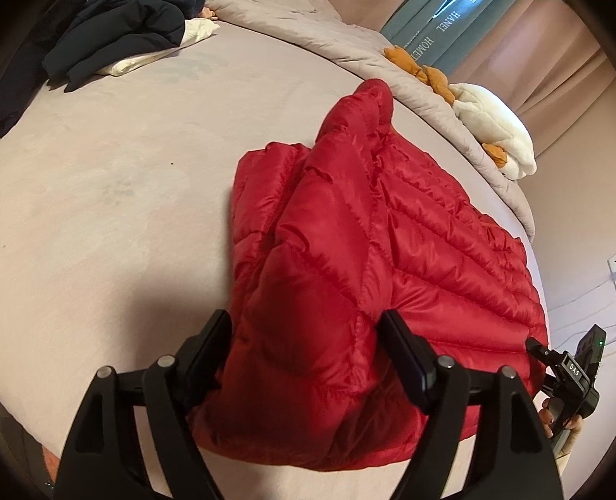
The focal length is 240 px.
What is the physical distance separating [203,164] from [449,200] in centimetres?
21.0

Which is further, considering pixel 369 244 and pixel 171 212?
pixel 171 212

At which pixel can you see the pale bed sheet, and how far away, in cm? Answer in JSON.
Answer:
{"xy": [114, 191], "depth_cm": 13.8}

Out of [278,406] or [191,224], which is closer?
[278,406]

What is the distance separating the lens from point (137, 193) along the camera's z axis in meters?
0.147

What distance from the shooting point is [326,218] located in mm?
85

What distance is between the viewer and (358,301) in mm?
88

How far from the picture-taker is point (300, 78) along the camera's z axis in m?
0.351

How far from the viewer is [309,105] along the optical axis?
1.014 feet

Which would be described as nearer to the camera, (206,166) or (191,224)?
(191,224)

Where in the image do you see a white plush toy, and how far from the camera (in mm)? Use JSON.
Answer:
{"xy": [494, 122], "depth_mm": 561}

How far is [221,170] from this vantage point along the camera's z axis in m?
0.191

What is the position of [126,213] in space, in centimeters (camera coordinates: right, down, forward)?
(-13.5, -2.8, 13.8)

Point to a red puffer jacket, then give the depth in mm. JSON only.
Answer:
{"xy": [385, 250], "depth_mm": 111}

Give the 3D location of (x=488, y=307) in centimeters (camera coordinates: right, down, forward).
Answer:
(14.0, 4.5, 14.2)

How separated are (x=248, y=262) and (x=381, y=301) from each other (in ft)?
0.200

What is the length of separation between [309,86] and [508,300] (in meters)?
0.421

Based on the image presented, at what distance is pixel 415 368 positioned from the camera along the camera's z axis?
68 mm

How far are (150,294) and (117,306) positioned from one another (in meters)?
0.026

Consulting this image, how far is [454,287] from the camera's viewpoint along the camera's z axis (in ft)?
0.427

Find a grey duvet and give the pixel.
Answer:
(347,40)
